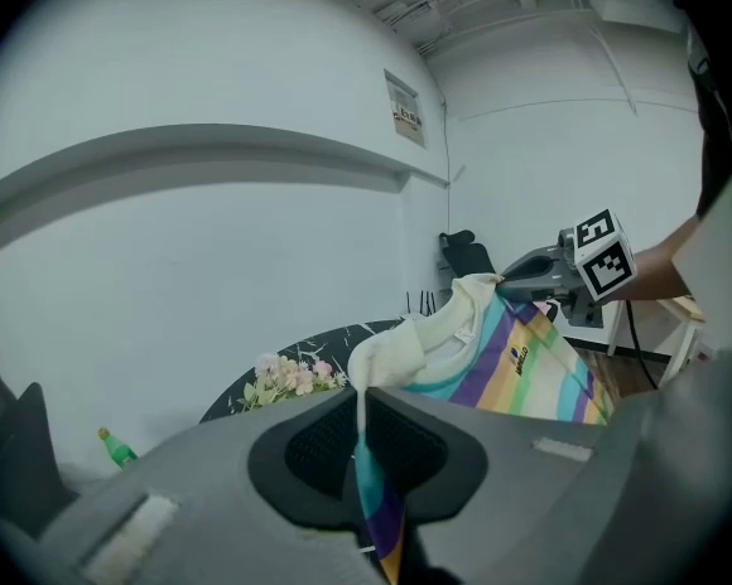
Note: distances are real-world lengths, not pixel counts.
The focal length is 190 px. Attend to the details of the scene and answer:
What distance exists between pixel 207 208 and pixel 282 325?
1.852 feet

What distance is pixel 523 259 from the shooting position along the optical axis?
10.46 inches

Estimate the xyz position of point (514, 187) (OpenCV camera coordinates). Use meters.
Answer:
(1.286, -0.907, 1.301)

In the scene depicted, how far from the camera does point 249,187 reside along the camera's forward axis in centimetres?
63.1

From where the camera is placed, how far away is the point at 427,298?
1387mm

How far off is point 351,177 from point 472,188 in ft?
4.01

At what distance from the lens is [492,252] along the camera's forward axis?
1574mm

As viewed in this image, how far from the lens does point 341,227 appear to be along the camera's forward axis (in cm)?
98.3

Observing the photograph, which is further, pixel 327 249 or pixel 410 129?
pixel 410 129

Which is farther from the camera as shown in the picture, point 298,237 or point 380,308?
point 380,308

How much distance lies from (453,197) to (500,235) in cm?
55.5

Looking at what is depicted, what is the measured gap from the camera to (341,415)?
8.5 cm

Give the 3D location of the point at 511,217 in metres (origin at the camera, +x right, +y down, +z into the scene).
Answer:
(1.277, -0.655, 1.391)

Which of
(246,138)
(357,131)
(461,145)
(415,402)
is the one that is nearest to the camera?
(415,402)

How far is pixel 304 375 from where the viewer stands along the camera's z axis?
0.32 meters

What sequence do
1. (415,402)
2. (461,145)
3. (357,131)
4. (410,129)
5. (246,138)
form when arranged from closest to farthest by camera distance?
(415,402) → (246,138) → (357,131) → (410,129) → (461,145)

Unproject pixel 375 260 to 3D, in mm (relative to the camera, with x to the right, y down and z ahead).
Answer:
(61, -205, 1202)

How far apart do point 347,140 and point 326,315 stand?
2.867ft

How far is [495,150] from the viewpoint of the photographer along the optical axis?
128.7 centimetres

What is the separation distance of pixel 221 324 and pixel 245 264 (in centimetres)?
25.4

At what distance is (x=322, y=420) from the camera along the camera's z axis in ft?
0.23

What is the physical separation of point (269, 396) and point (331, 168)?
3.382 feet
